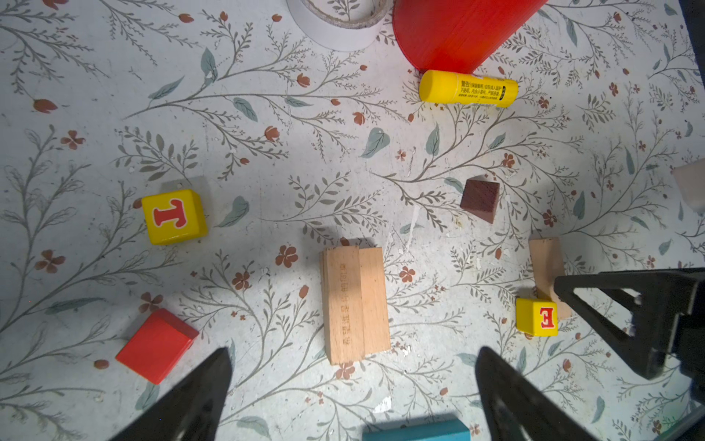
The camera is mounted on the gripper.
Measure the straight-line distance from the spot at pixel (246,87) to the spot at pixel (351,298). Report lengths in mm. The actual distance between the spot at pixel (246,87) and the spot at pixel (351,298) is close to 177 mm.
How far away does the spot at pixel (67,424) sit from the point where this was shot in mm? The spot at pixel (67,424) is at a depth of 152 mm.
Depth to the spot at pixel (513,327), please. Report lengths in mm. From the lens, the spot at pixel (513,327) is about 244 mm away.
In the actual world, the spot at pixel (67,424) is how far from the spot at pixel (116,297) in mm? The straight-line distance between the spot at pixel (67,424) and the spot at pixel (116,297) is 72 mm.
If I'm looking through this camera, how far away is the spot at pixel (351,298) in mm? The spot at pixel (351,298) has a depth from the camera of 176 mm.
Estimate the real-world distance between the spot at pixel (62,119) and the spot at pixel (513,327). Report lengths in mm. The distance separating the spot at pixel (62,119) and the spot at pixel (513,327) is roughly 398 mm.
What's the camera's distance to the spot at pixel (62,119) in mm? The camera is separated from the spot at pixel (62,119) by 167 mm.
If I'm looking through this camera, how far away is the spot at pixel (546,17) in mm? The z-distance from the camera to the spot at pixel (546,17) is 304 mm.
